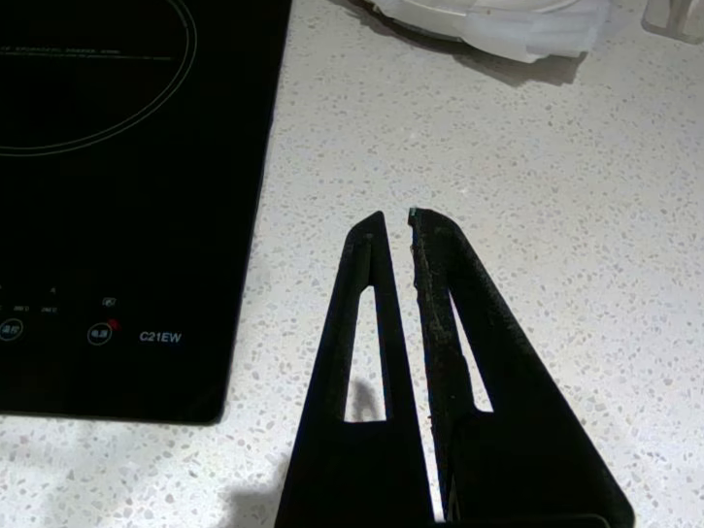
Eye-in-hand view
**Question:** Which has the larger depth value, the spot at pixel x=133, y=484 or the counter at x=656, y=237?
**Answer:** The counter at x=656, y=237

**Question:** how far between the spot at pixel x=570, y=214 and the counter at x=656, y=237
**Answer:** 51 millimeters

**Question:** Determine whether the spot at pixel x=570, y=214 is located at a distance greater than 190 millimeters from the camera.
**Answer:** Yes

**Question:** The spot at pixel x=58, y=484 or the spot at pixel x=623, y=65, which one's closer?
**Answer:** The spot at pixel x=58, y=484

